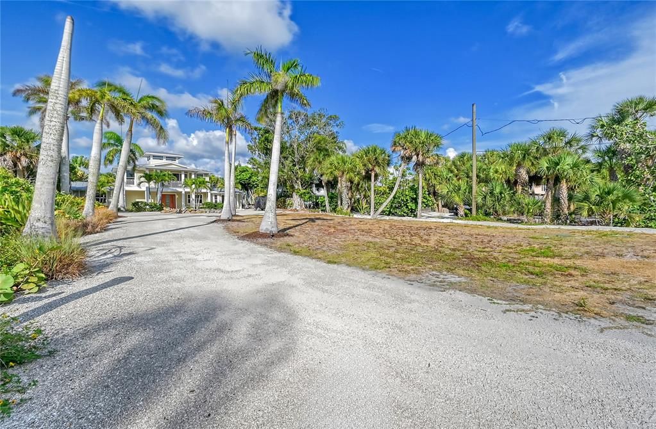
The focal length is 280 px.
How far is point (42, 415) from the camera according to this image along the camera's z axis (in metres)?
1.83

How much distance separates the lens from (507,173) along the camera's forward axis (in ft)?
66.7

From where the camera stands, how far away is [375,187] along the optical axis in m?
28.5

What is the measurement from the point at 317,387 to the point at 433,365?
1098mm

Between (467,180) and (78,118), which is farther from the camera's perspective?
(467,180)

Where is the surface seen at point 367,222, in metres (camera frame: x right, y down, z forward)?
(2.59, 0.53, 18.47)

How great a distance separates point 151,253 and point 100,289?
3014 millimetres

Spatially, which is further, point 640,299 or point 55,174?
point 55,174

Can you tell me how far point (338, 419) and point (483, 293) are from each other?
3.76m

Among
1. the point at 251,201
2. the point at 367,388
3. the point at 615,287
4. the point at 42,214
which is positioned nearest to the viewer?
the point at 367,388

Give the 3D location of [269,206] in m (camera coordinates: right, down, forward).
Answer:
(-2.34, -0.32, 11.16)

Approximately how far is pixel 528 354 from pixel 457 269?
12.0 ft

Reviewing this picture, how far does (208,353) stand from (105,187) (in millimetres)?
40392

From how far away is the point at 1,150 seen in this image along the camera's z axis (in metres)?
20.5

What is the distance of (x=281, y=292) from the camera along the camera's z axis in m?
4.53

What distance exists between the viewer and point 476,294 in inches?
181

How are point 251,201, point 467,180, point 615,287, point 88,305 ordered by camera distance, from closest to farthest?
point 88,305 < point 615,287 < point 467,180 < point 251,201

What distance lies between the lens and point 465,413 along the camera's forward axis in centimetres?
196

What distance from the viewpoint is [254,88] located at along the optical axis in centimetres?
1096

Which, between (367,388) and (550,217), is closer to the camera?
(367,388)

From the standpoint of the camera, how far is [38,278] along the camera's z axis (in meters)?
4.38

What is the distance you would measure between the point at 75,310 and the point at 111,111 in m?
17.0

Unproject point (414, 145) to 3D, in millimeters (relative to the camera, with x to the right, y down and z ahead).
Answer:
(6637, -5334, 21375)
